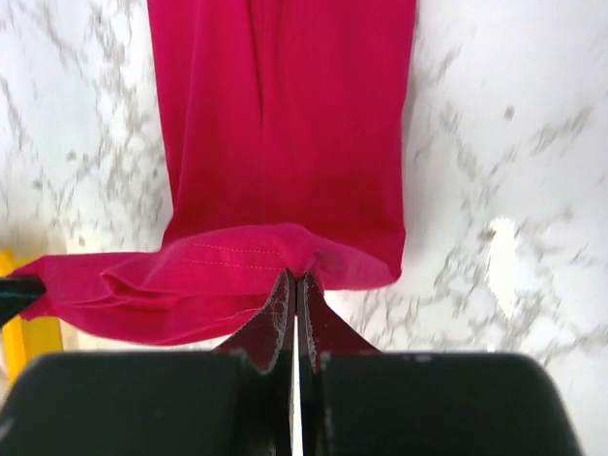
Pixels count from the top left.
Q1. Estimate, in the real 3D scene, the distance from pixel x=349, y=76 to pixel x=398, y=256. I need it in inches. Tell me briefly.
A1. It comes to 5.4 in.

Q2. Is distance camera to pixel x=557, y=377 smaller than 6.9 in?
A2. No

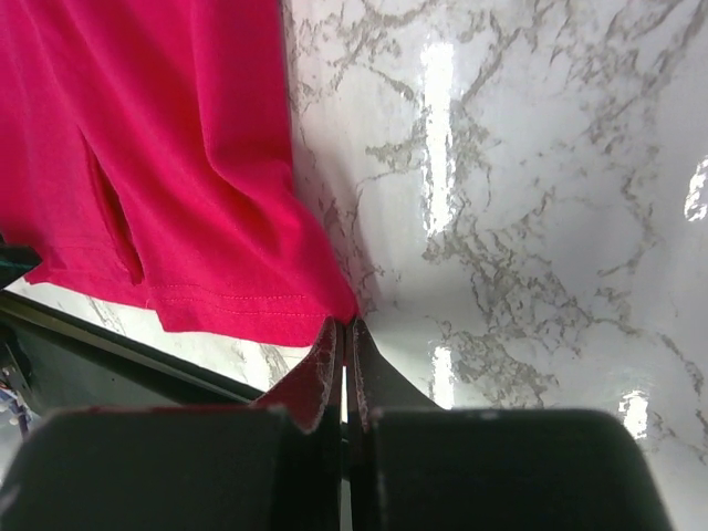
Q3. Estimate, in the real 3D scene, the distance from pixel x=430, y=356 to pixel x=158, y=303. I need it in inches. Tell me briefly.
A3. It comes to 5.1 in.

Q4. Is distance camera to pixel x=372, y=216 smaller than 9 in?
A4. Yes

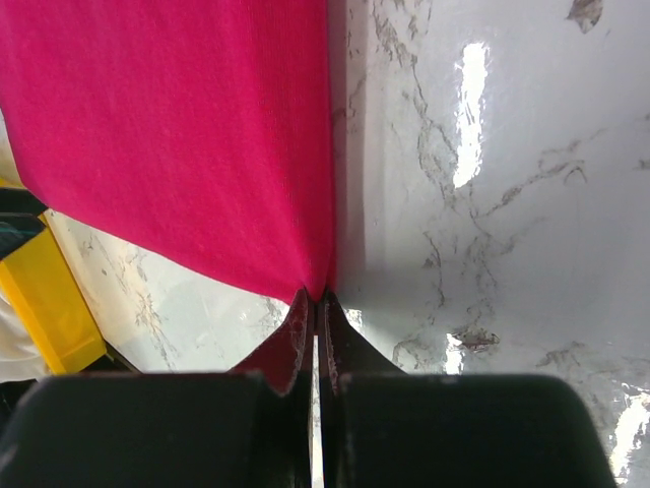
Q5. Estimate, in the real 3D scene, the distance from pixel x=284, y=311 to pixel x=590, y=267. I need it in inches. Tell me briefly.
A5. It comes to 4.8 in.

Q6. Is distance camera to pixel x=316, y=26 smaller than 2 in?
A6. No

